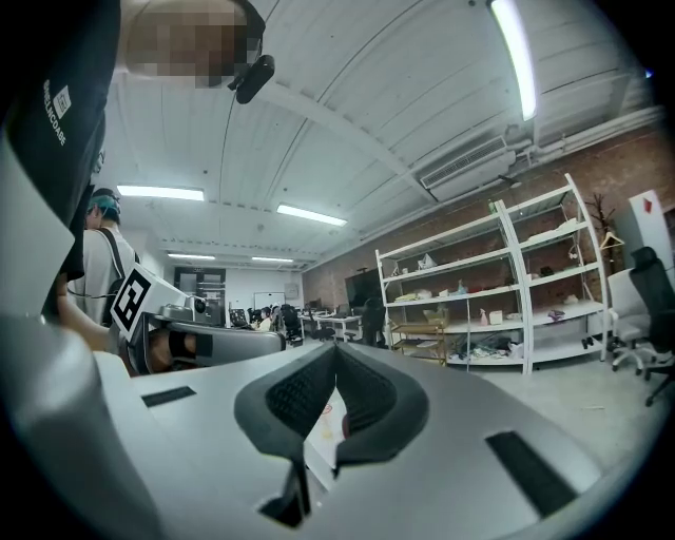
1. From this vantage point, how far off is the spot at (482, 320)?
around 1.49 m
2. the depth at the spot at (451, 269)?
around 2.28 m
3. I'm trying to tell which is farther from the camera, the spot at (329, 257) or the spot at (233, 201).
the spot at (329, 257)
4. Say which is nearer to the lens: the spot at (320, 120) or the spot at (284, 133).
the spot at (320, 120)
